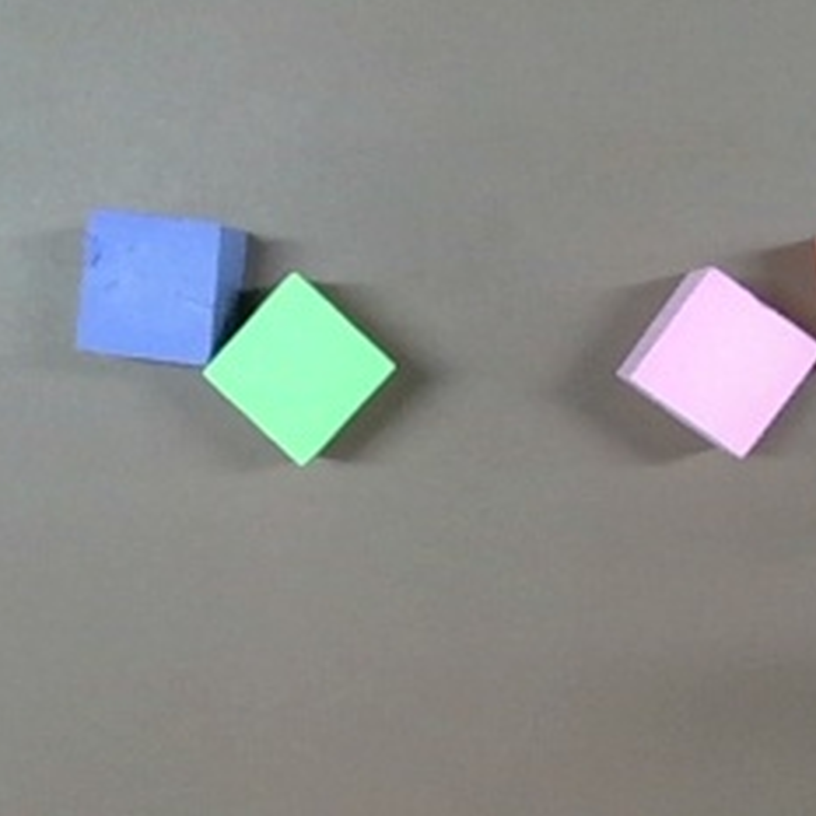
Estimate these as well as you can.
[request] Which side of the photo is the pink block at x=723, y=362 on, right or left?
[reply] right
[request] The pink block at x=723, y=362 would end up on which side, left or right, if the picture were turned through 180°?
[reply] left
